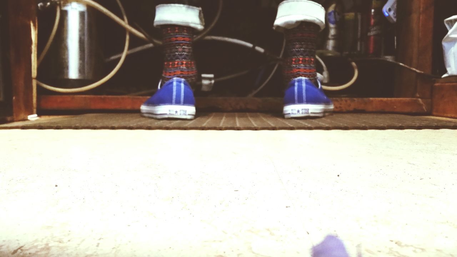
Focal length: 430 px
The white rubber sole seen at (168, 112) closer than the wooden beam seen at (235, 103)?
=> yes
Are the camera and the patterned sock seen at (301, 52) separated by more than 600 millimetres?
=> yes
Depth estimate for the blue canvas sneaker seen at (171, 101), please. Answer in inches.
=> 28.3 inches
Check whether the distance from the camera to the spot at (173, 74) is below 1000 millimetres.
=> yes
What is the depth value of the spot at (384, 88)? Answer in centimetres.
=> 104.7 centimetres
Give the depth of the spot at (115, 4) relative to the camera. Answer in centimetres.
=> 102.9 centimetres
